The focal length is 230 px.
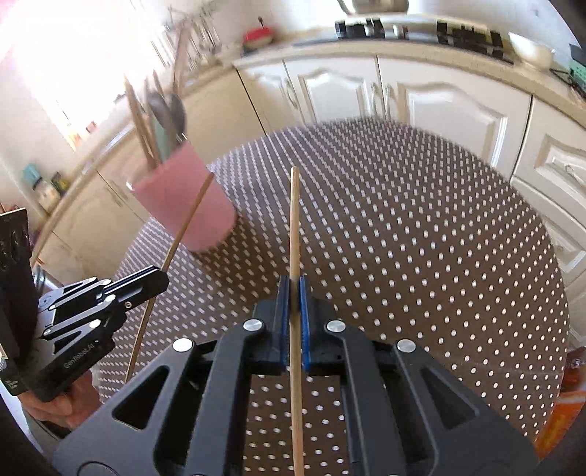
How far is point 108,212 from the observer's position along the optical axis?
0.851m

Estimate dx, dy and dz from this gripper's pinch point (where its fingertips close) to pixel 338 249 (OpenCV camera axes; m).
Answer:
(0.038, -0.016, 0.065)

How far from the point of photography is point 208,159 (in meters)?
1.124

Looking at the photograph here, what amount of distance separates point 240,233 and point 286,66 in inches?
30.71

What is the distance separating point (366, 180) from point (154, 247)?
29.3cm

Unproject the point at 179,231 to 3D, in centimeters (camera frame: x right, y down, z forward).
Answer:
(-11.0, 0.6, 19.7)

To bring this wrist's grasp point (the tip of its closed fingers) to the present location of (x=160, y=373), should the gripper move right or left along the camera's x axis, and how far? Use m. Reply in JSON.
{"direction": "left", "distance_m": 0.043}

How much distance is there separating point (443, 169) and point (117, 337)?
448mm

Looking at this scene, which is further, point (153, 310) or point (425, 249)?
point (153, 310)

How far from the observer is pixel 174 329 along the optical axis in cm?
18.7

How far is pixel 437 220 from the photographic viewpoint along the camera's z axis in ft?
0.577

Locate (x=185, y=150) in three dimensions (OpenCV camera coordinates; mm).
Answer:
(-105, -72, 190)

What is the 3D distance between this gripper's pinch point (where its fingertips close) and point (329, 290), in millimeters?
52

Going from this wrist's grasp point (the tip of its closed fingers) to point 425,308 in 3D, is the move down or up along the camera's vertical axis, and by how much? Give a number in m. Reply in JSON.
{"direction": "down", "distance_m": 0.024}

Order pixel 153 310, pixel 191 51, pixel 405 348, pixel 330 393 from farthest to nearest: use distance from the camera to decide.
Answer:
pixel 191 51
pixel 153 310
pixel 330 393
pixel 405 348

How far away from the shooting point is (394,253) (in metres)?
0.173

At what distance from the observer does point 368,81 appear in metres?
0.528

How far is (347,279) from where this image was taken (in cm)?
17.3

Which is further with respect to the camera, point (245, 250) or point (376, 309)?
point (245, 250)

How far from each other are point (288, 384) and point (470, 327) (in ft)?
0.458

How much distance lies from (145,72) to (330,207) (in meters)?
1.777

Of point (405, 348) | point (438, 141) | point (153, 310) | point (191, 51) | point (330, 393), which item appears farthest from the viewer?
point (191, 51)

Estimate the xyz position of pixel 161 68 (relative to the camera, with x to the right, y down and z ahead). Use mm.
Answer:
(-967, -1141, 1127)

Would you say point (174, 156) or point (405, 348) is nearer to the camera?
point (405, 348)

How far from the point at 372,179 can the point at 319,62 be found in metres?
0.605

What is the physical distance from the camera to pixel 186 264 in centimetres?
23.6

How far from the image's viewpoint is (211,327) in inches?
7.06
